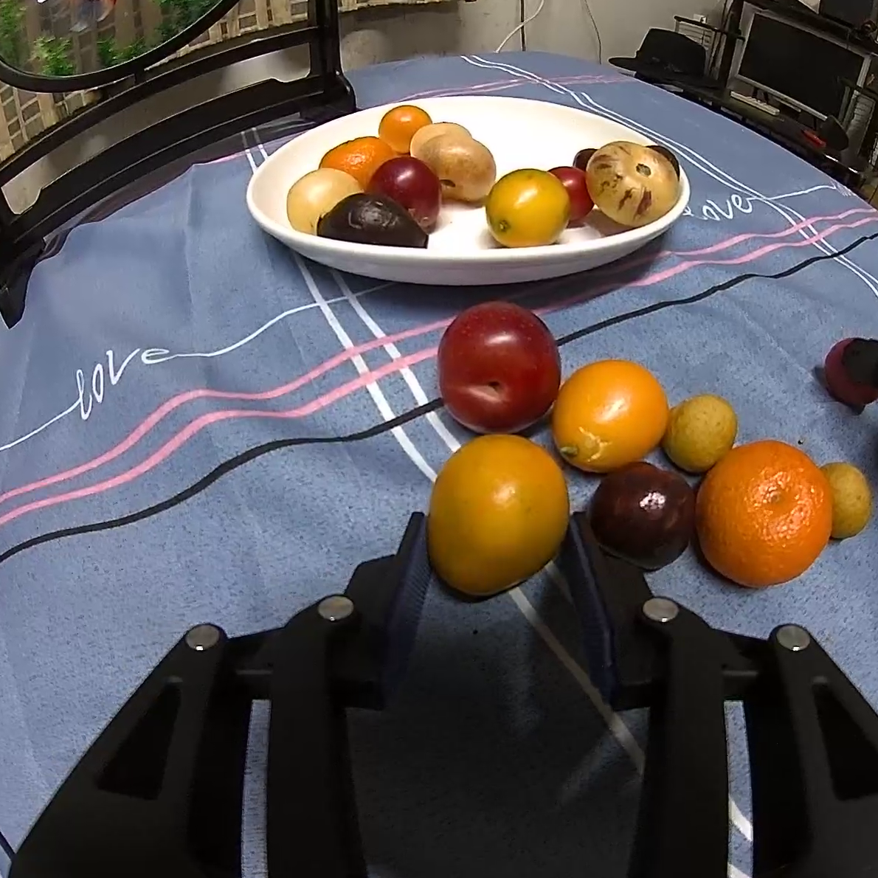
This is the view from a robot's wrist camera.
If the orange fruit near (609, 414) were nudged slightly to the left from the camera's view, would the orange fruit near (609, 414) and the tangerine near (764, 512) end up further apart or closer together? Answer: Further apart.
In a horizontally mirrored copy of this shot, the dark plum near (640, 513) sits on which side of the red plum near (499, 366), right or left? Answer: Left.
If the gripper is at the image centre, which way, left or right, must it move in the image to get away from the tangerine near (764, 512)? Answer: Left.
